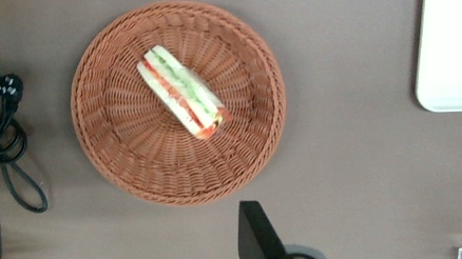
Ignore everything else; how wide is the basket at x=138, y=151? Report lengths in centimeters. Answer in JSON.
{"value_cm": 29.4}
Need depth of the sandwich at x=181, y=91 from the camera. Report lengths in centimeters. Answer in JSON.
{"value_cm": 52.5}
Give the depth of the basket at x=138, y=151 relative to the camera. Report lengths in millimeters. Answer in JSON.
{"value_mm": 628}
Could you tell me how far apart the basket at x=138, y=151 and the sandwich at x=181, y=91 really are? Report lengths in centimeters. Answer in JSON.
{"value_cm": 15.6}
